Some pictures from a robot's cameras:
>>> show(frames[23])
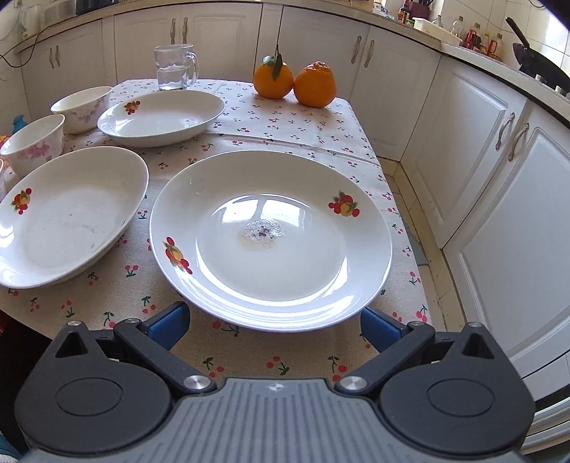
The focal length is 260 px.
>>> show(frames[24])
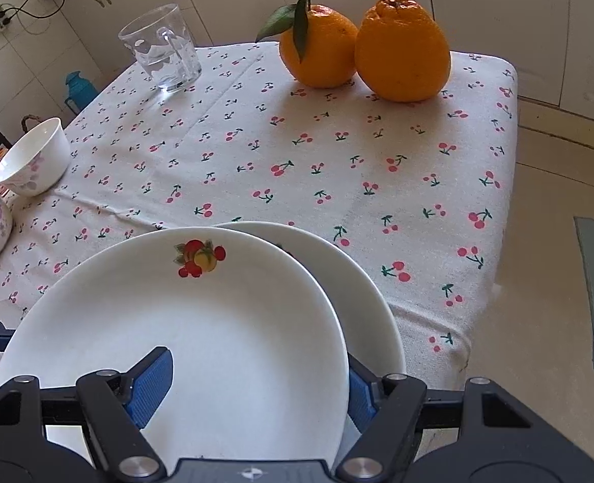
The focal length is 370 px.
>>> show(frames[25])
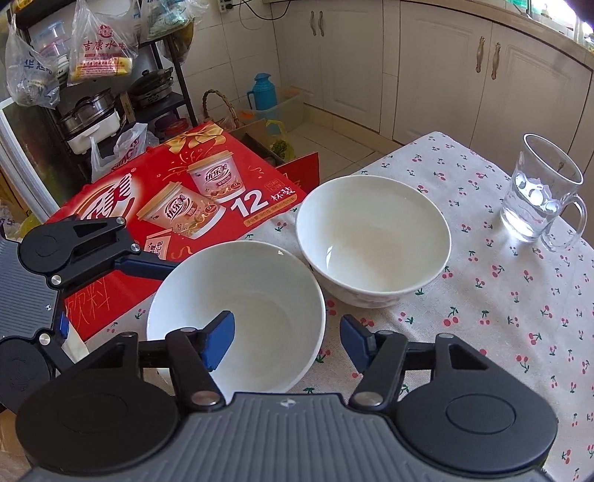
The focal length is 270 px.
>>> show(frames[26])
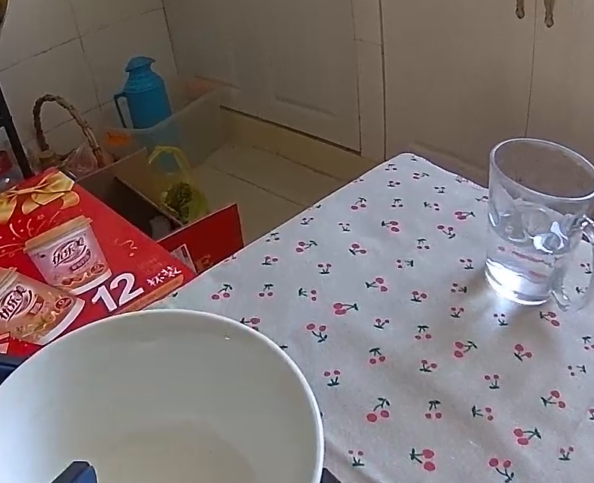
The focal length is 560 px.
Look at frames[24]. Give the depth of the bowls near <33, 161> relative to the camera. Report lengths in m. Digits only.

0.334

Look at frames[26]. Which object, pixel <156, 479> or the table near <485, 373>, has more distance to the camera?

table near <485, 373>

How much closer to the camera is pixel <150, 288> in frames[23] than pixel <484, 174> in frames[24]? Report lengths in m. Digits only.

0.065

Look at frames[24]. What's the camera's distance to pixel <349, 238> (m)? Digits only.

0.234

